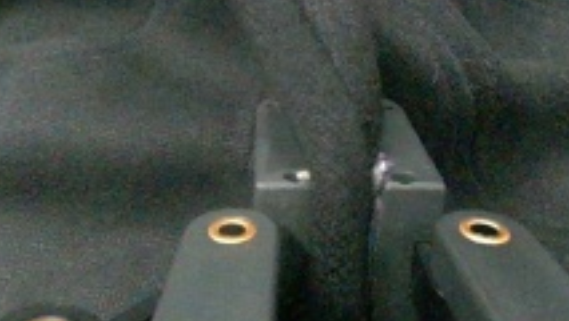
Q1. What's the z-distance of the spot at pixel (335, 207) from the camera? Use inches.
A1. 3.3 in

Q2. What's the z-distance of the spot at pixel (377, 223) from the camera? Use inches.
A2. 3.3 in

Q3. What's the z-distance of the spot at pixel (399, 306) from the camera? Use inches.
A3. 3.4 in

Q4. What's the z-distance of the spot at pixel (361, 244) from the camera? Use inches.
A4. 3.3 in

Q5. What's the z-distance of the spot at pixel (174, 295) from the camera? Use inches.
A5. 2.6 in

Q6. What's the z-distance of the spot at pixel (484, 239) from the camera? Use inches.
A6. 3.0 in

